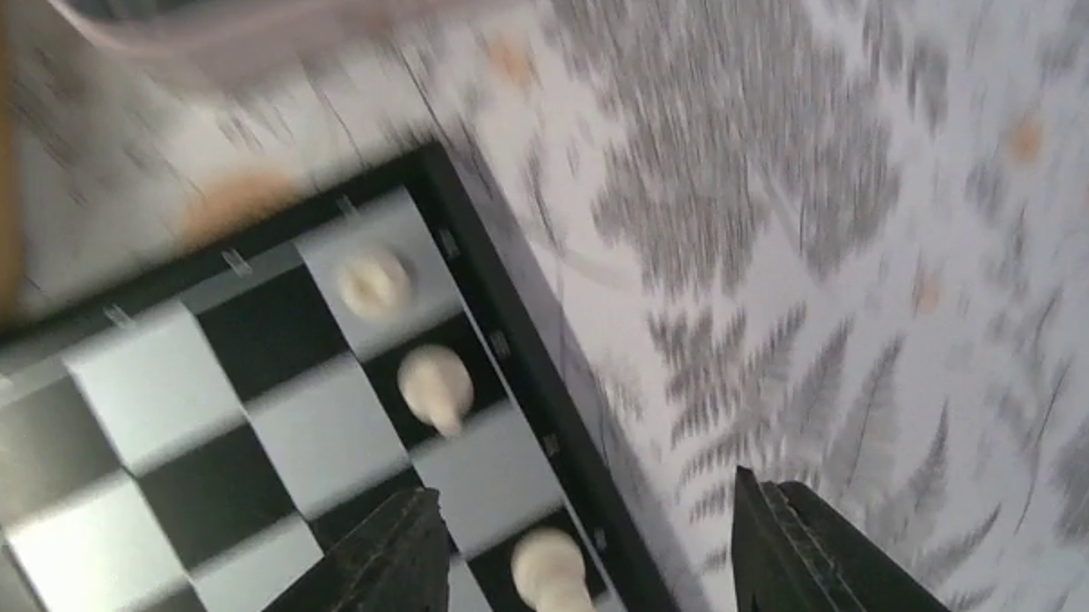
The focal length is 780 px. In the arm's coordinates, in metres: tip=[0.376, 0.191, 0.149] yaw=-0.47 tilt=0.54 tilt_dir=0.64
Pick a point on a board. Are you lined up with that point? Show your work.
Board: at (100, 484)
Spot straight below the gripper: (498, 393)
Error right in the picture ≈ -0.102 m
Error up in the picture ≈ -0.020 m
Picture right, in the arm's axes = (cos(yaw), sin(yaw)) = (cos(-0.47), sin(-0.47)) = (0.892, -0.453)
Picture up, in the arm's axes = (-sin(yaw), cos(yaw)) = (0.453, 0.892)
Move = error right * picture right + error up * picture up = -0.102 * (0.892, -0.453) + (-0.020) * (0.453, 0.892) = (-0.100, 0.028) m
Goal = tip + move = (0.376, 0.191) + (-0.100, 0.028) = (0.276, 0.219) m
Length of the move = sqrt((-0.100)^2 + 0.028^2) = 0.104 m
Lined up (within 0.02 m)? 0.104 >= 0.02, so no
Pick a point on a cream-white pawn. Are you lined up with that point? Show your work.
Cream-white pawn: at (436, 385)
Spot straight below the gripper: (498, 393)
Error right in the picture ≈ -0.017 m
Error up in the picture ≈ 0.003 m
Picture right, in the arm's axes = (cos(yaw), sin(yaw)) = (cos(-0.47), sin(-0.47)) = (0.892, -0.453)
Picture up, in the arm's axes = (-sin(yaw), cos(yaw)) = (0.453, 0.892)
Move = error right * picture right + error up * picture up = -0.017 * (0.892, -0.453) + 0.003 * (0.453, 0.892) = (-0.014, 0.010) m
Goal = tip + move = (0.376, 0.191) + (-0.014, 0.010) = (0.362, 0.201) m
Length of the move = sqrt((-0.014)^2 + 0.010^2) = 0.017 m
Lined up (within 0.02 m)? 0.017 < 0.02, so yes
